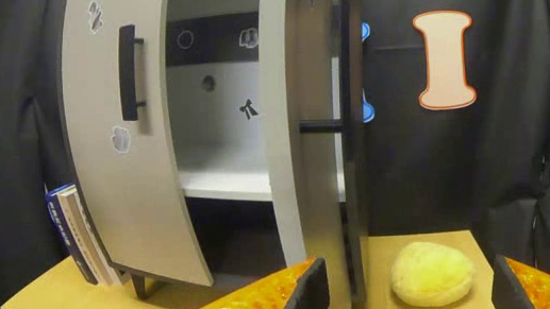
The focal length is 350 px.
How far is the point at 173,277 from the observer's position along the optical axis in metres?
0.18

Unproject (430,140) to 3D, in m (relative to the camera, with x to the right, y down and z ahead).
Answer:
(0.131, -0.012, 0.265)

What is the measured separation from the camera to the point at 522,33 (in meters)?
0.21

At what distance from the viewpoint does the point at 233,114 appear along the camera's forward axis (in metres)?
0.20

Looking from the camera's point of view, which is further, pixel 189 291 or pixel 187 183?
pixel 189 291

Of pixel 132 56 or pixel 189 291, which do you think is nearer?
pixel 132 56

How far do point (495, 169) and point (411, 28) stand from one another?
16.3 centimetres

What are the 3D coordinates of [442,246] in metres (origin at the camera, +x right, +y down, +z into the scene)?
(0.100, 0.070, 0.190)

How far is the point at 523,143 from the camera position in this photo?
0.765ft

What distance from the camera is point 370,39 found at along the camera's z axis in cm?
25.5

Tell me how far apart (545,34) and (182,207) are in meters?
0.30

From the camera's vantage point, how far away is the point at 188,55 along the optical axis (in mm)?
202

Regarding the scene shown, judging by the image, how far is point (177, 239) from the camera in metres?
0.17

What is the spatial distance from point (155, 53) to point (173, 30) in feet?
0.26

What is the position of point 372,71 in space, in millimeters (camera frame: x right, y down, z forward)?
(78, -77, 261)

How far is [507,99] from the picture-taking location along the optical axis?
23.3cm

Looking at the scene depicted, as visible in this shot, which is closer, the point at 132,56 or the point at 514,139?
the point at 132,56

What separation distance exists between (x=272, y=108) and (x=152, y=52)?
0.10 m

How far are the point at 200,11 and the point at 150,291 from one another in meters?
0.23

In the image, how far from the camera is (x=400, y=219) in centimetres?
29.3

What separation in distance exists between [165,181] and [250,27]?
0.349 ft
